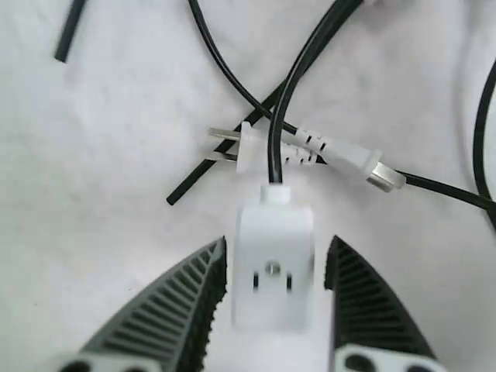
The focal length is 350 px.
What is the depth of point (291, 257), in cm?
12.2
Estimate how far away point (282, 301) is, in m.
0.123
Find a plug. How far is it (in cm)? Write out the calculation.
Location: (273, 266)
Opposite edges: (270, 329), (276, 184)
Apparent size = √((276 - 270)² + (329 - 184)²) = 145 px
True size ≈ 5.1 cm
Depth = focal length × true size / apparent size = 350 × 5.1 / 145 = 12.3 cm
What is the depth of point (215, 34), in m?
0.148
